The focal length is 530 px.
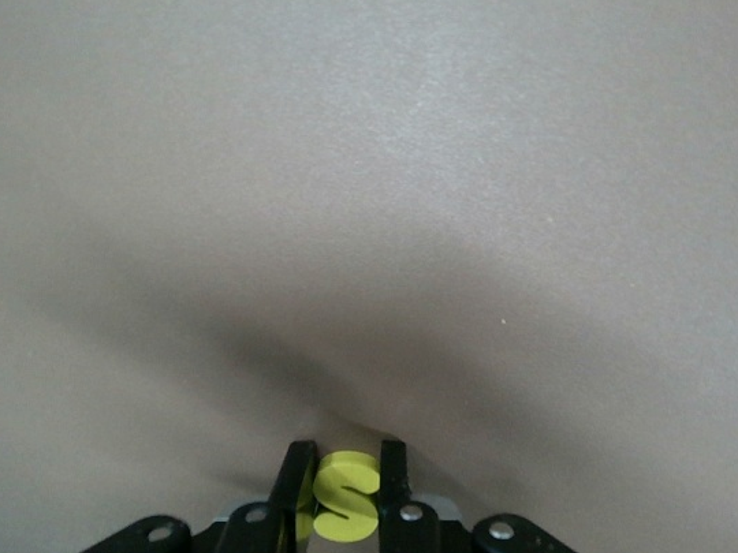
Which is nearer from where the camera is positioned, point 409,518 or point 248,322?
point 409,518

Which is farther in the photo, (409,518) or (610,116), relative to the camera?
(610,116)

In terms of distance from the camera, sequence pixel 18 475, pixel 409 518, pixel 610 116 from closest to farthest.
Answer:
1. pixel 409 518
2. pixel 610 116
3. pixel 18 475

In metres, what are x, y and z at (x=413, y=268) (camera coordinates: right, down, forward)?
(0.013, -0.002, 0.149)

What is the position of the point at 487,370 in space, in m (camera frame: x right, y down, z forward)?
(0.034, 0.027, 0.153)

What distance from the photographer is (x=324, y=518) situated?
151 millimetres

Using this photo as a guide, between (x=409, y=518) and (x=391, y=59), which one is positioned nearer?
(x=409, y=518)

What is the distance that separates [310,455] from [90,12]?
136mm

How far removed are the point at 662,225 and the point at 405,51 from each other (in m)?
0.086

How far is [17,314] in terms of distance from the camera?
6.14 inches

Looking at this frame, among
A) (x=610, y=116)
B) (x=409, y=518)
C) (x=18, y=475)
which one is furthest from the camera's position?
(x=18, y=475)

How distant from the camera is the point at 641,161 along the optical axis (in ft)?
0.469

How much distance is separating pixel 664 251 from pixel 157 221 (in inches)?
5.62

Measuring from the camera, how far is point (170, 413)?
0.519 feet

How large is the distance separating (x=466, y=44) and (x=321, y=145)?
4.7 cm

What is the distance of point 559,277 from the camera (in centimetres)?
14.8

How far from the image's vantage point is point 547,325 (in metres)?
0.150

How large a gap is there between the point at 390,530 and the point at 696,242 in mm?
113

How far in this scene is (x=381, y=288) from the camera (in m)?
0.150

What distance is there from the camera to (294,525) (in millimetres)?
127

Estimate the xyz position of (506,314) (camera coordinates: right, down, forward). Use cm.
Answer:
(3.9, 1.1, 15.0)

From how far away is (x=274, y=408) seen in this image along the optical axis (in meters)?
0.157
